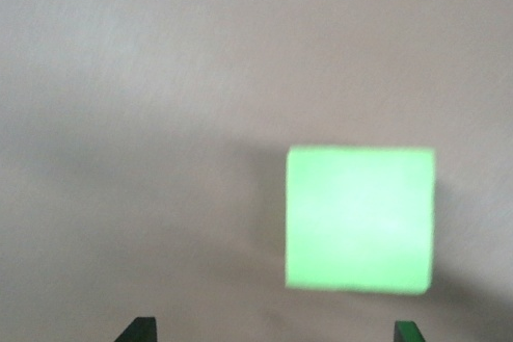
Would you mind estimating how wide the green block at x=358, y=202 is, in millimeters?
Around 60mm

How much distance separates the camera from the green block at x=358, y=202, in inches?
Around 6.5in

